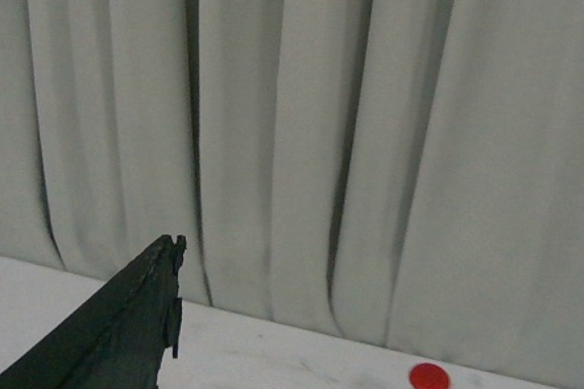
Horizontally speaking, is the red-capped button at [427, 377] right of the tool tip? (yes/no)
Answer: Yes.
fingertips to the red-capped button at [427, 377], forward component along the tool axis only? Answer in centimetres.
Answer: 22.3 centimetres.
